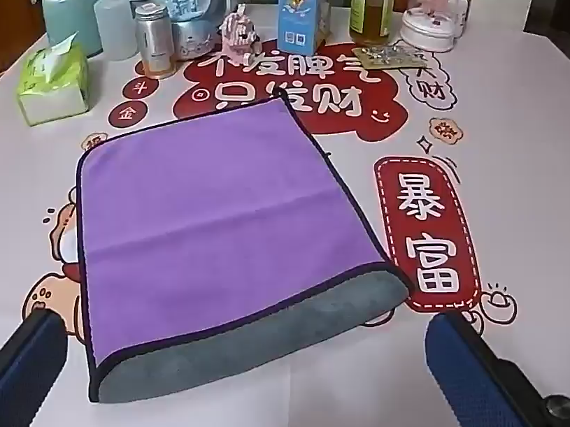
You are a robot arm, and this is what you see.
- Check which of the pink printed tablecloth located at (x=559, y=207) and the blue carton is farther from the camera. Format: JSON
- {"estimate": "blue carton"}
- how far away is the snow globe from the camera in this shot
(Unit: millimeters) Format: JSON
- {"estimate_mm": 637}
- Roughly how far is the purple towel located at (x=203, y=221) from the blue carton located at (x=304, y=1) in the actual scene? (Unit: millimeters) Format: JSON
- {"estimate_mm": 391}
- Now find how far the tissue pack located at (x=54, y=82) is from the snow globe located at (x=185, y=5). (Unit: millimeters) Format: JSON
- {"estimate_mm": 240}
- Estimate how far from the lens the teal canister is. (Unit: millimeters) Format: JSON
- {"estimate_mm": 645}
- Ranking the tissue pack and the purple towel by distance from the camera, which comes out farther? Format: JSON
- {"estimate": "tissue pack"}
